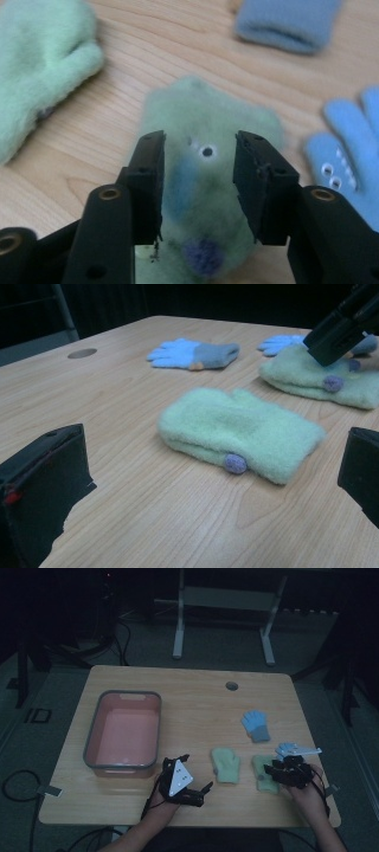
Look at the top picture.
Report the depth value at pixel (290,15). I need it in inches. 6.4 inches.
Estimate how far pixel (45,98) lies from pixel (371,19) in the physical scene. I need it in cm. 21.8 centimeters.
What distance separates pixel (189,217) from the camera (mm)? 93 millimeters.
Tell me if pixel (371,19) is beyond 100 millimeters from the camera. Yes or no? Yes.
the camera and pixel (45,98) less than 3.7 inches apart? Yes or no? No.
